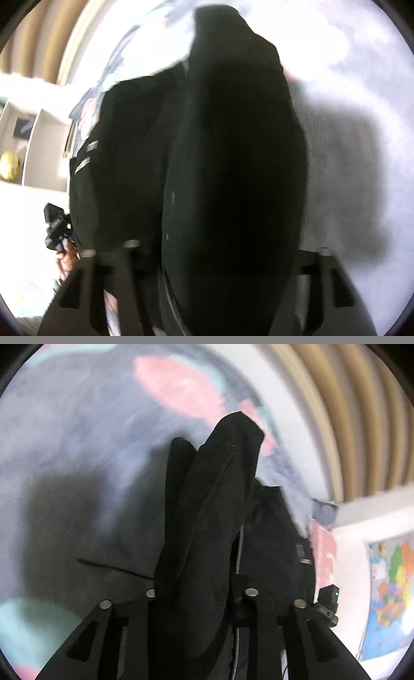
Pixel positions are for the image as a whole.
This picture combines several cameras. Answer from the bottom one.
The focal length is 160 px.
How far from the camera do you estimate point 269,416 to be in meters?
0.614

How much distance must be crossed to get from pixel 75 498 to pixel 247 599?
0.203 m

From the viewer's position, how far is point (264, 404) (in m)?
0.563

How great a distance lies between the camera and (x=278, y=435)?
68.4 centimetres

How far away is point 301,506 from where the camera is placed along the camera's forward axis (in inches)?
33.04

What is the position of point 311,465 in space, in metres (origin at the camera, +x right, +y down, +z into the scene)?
(0.640, -0.330, 0.765)

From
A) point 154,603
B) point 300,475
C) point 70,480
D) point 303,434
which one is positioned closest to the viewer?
point 154,603

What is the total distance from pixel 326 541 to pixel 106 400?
46.27 inches

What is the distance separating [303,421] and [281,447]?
20.4 cm

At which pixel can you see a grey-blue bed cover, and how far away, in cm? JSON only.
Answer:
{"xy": [78, 447], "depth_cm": 14.8}

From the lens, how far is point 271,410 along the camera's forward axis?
1.902 feet

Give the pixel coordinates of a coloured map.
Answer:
[393, 589]

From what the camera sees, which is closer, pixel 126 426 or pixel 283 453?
pixel 126 426

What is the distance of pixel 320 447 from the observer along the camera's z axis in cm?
63.6

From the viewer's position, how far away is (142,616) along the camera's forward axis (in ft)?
0.209

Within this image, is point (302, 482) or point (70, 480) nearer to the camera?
point (70, 480)

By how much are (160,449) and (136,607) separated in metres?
0.253

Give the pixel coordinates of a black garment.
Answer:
(207, 512)

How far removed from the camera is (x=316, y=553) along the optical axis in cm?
72.7

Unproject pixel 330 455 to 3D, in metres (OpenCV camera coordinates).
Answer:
(0.710, -0.369, 0.644)
